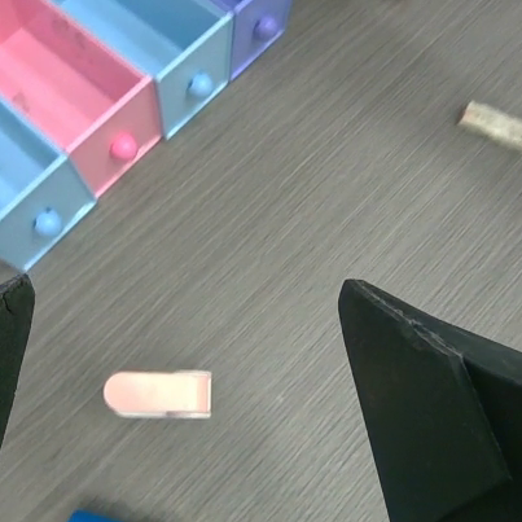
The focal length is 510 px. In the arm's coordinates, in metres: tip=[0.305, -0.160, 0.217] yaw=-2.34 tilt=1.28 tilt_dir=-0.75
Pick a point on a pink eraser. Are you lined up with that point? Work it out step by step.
Pink eraser: pixel (159, 394)
Going straight down, the gripper lands at: (206, 370)
Gap right in the picture ≈ -0.026 m
Gap up in the picture ≈ -0.016 m
Picture right, in the arm's axes = (cos(yaw), sin(yaw)) = (cos(-2.34), sin(-2.34)) = (-0.696, -0.718)
Picture up, in the arm's axes = (-sin(yaw), cos(yaw)) = (0.718, -0.696)
Move = gap right × picture right + gap up × picture up = -0.026 × (-0.696, -0.718) + (-0.016) × (0.718, -0.696) = (0.007, 0.030) m
Target = tip + move = (0.305, -0.160) + (0.007, 0.030) = (0.312, -0.130) m
Length of the move = √(0.007² + 0.030²) = 0.031 m
Lined up (within 0.02 m)? 0.031 ≥ 0.02, so no
